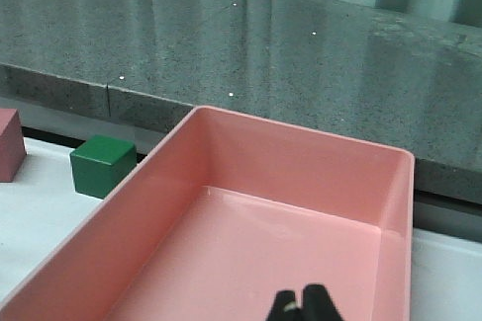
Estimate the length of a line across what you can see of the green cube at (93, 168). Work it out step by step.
Real size ≈ 7.2 cm
Endpoints: (75, 187), (122, 140)
Apparent size = √((122 - 75)² + (187 - 140)²) = 66 px
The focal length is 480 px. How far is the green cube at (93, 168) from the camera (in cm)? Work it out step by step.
Distance from the camera = focal length × real size / apparent size = 480 × 7.2 / 66 = 52.4 cm
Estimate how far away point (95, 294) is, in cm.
37.8
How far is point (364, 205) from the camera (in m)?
0.541
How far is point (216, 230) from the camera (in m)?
0.508
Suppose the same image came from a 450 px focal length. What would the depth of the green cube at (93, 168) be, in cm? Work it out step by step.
Distance from the camera = focal length × real size / apparent size = 450 × 7.2 / 66 = 49.1 cm
